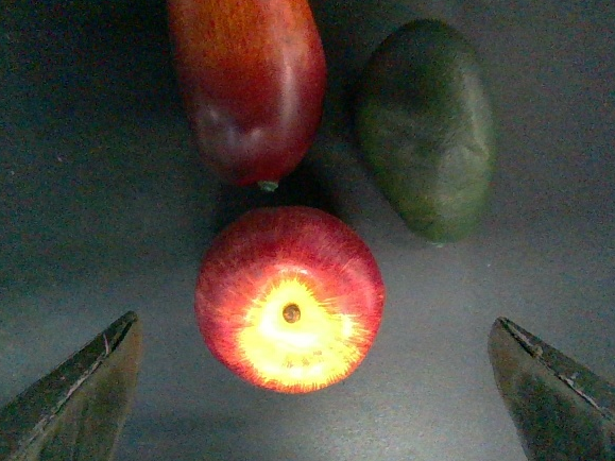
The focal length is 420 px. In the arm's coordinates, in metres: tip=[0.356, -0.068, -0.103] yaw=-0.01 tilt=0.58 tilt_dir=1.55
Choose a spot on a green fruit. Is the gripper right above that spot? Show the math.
Green fruit: pixel (428, 124)
Going straight down, the gripper lands at: (299, 306)
Error right in the picture ≈ 0.049 m
Error up in the picture ≈ 0.069 m
Picture right, in the arm's axes = (cos(yaw), sin(yaw)) = (cos(-0.01), sin(-0.01)) = (1.000, -0.010)
Picture up, in the arm's axes = (-sin(yaw), cos(yaw)) = (0.010, 1.000)
Move = error right · picture right + error up · picture up = 0.049 · (1.000, -0.010) + 0.069 · (0.010, 1.000) = (0.050, 0.069) m
Target = tip + move = (0.356, -0.068) + (0.050, 0.069) = (0.406, 0.001) m
Length of the move = √(0.050² + 0.069²) = 0.085 m
Lined up (within 0.02 m)? 0.085 ≥ 0.02, so no
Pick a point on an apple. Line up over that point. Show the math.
Apple: pixel (290, 310)
Going straight down, the gripper lands at: (299, 306)
Error right in the picture ≈ -0.004 m
Error up in the picture ≈ -0.002 m
Picture right, in the arm's axes = (cos(yaw), sin(yaw)) = (cos(-0.01), sin(-0.01)) = (1.000, -0.010)
Picture up, in the arm's axes = (-sin(yaw), cos(yaw)) = (0.010, 1.000)
Move = error right · picture right + error up · picture up = -0.004 · (1.000, -0.010) + (-0.002) · (0.010, 1.000) = (-0.004, -0.002) m
Target = tip + move = (0.356, -0.068) + (-0.004, -0.002) = (0.352, -0.070) m
Length of the move = √((-0.004)² + (-0.002)²) = 0.004 m
Lined up already (within 0.02 m)? 0.004 < 0.02, so yes
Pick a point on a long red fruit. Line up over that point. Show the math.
Long red fruit: pixel (248, 71)
Going straight down, the gripper lands at: (299, 306)
Error right in the picture ≈ -0.021 m
Error up in the picture ≈ 0.087 m
Picture right, in the arm's axes = (cos(yaw), sin(yaw)) = (cos(-0.01), sin(-0.01)) = (1.000, -0.010)
Picture up, in the arm's axes = (-sin(yaw), cos(yaw)) = (0.010, 1.000)
Move = error right · picture right + error up · picture up = -0.021 · (1.000, -0.010) + 0.087 · (0.010, 1.000) = (-0.020, 0.087) m
Target = tip + move = (0.356, -0.068) + (-0.020, 0.087) = (0.336, 0.019) m
Length of the move = √((-0.020)² + 0.087²) = 0.089 m
Lined up already (within 0.02 m)? 0.089 ≥ 0.02, so no
